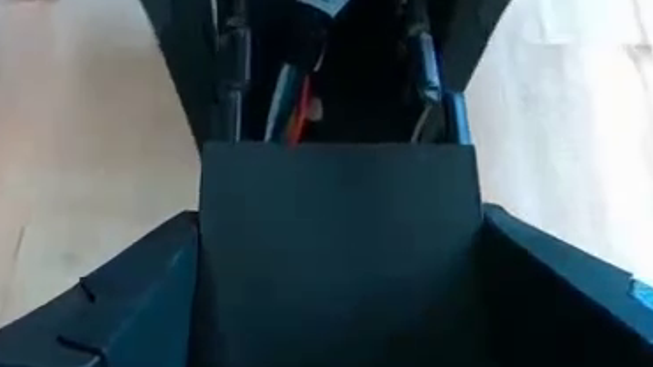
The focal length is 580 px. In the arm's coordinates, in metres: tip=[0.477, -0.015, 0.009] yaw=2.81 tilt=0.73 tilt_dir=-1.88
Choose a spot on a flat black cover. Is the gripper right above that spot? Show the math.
Flat black cover: at (337, 337)
Going straight down, the gripper lands at: (356, 241)
Gap right in the image ≈ -0.005 m
Gap up in the image ≈ -0.017 m
Image right, in the arm's axes = (cos(yaw), sin(yaw)) = (cos(2.81), sin(2.81)) = (-0.946, 0.326)
Image up, in the arm's axes = (-sin(yaw), cos(yaw)) = (-0.326, -0.946)
Move = gap right × image right + gap up × image up = -0.005 × (-0.946, 0.326) + (-0.017) × (-0.326, -0.946) = (0.010, 0.014) m
Goal = tip + move = (0.477, -0.015) + (0.010, 0.014) = (0.487, -0.001) m
Distance to move = √(0.010² + 0.014²) = 0.017 m
Lined up (within 0.02 m)? 0.017 < 0.02, so yes
